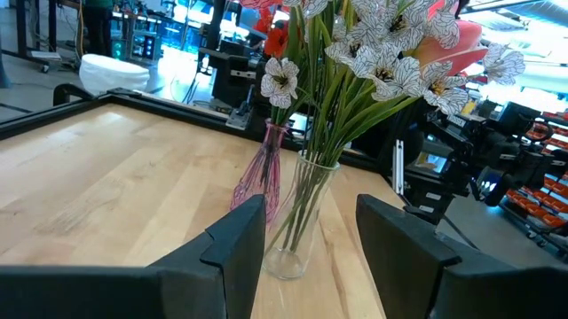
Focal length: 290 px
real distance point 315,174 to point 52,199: 314 mm
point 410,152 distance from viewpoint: 811 mm
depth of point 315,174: 276 mm
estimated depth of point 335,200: 566 mm
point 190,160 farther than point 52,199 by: 207 mm
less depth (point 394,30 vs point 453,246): point 453,246
